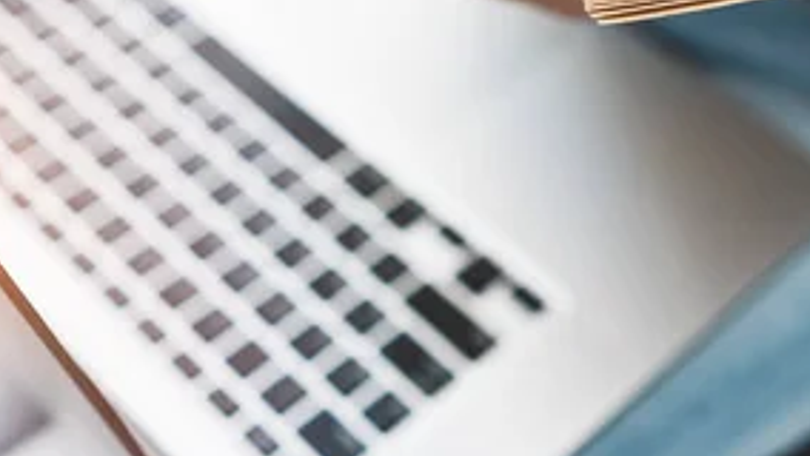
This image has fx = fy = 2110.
camera depth of the surface at (591, 55) ... 0.940 m
camera depth of the laptop key at pixel (269, 101) ... 0.891 m
range the surface at (591, 55) to the laptop key at pixel (269, 101) ... 0.145 m
the surface at (643, 183) depth estimate ... 0.884 m
the surface at (643, 183) to the surface at (423, 306) straight line ... 0.115 m
depth at the surface at (551, 72) ... 0.927 m
depth of the surface at (423, 306) ... 0.819 m
